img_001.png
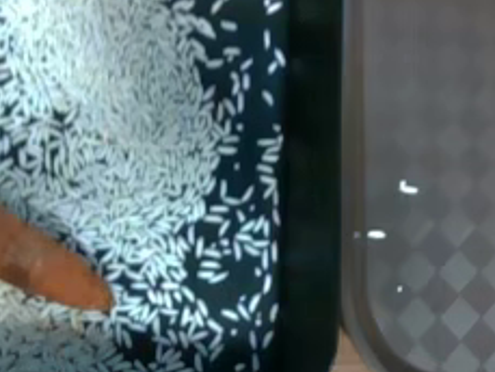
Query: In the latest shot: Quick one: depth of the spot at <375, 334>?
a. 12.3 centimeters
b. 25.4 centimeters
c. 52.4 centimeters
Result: b. 25.4 centimeters
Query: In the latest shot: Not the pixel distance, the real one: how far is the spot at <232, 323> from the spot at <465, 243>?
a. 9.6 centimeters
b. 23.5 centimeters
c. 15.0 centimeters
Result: a. 9.6 centimeters
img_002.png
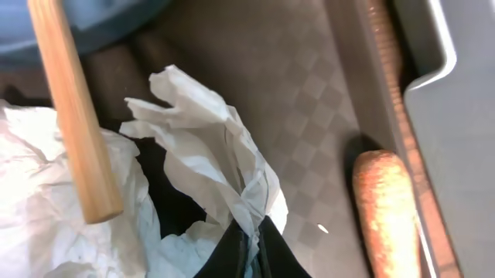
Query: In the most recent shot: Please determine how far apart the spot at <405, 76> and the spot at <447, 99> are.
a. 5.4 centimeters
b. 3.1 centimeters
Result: b. 3.1 centimeters
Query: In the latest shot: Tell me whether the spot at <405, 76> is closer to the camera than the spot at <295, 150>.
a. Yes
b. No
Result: b. No
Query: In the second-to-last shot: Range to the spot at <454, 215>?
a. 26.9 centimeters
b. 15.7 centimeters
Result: a. 26.9 centimeters
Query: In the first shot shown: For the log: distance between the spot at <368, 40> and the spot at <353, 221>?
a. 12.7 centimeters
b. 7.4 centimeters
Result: b. 7.4 centimeters
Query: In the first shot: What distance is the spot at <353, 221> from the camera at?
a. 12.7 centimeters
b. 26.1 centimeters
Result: b. 26.1 centimeters
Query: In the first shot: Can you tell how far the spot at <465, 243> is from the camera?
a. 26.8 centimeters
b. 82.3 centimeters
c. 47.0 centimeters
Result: a. 26.8 centimeters
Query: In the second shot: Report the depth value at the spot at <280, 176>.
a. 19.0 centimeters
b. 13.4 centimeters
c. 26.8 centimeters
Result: b. 13.4 centimeters
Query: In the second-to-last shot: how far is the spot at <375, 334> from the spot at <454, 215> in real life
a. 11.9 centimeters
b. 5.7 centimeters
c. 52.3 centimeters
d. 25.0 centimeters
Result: b. 5.7 centimeters
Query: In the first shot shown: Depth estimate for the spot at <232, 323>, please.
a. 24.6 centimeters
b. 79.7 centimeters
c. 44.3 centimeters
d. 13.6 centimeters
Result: a. 24.6 centimeters
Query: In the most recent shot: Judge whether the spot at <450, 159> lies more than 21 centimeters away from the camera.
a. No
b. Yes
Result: a. No
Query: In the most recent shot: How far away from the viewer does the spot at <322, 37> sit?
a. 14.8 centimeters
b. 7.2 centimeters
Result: a. 14.8 centimeters
